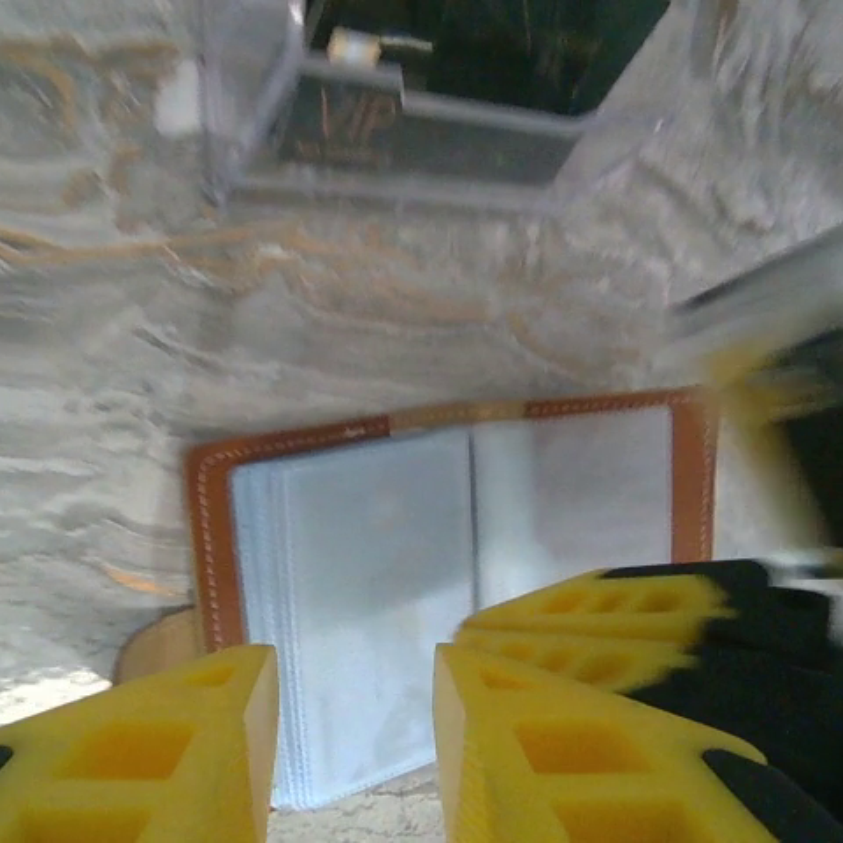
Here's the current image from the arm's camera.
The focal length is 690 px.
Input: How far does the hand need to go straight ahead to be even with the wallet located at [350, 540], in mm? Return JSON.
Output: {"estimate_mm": 76}
